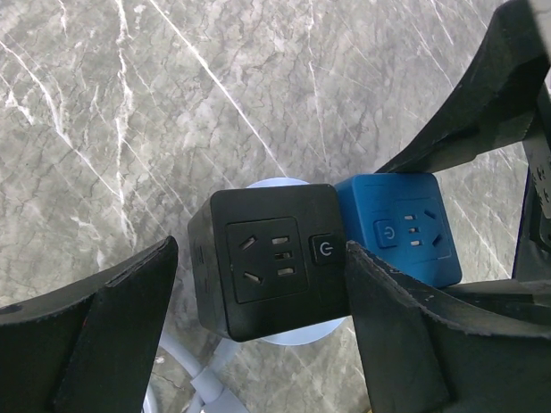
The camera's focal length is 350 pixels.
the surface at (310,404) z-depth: 22.1 centimetres
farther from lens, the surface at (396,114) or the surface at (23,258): the surface at (396,114)
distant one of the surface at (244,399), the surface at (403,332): the surface at (244,399)
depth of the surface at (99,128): 21.1 centimetres
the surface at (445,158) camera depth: 16.8 centimetres
